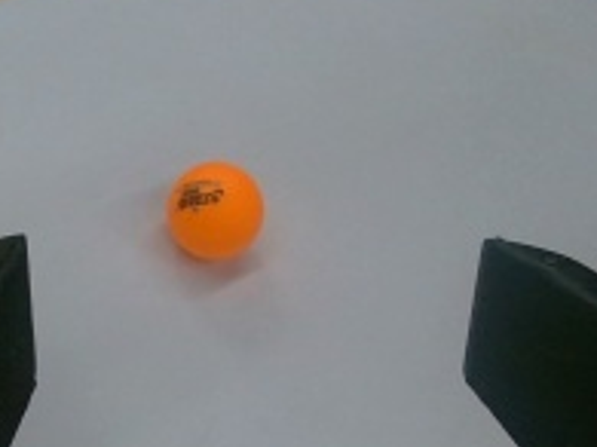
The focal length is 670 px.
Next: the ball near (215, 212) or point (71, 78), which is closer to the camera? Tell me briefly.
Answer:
The ball near (215, 212) is nearer the lens.
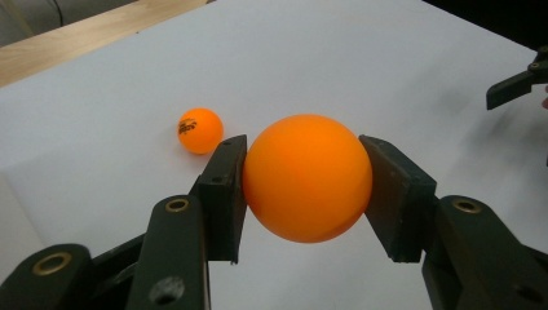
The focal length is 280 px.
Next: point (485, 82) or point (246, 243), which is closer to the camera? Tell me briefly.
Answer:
Point (246, 243) is nearer the lens.
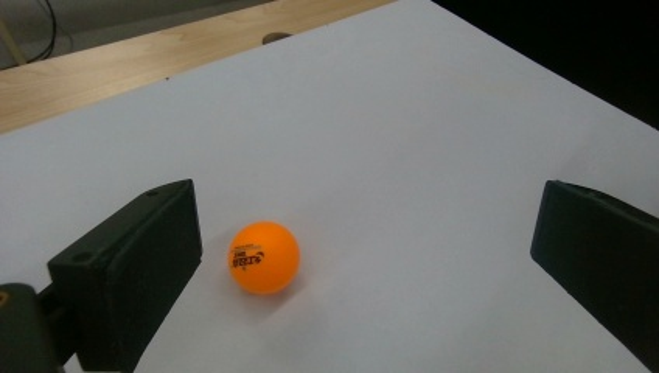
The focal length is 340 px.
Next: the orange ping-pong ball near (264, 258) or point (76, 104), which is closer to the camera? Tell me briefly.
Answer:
The orange ping-pong ball near (264, 258) is nearer the lens.
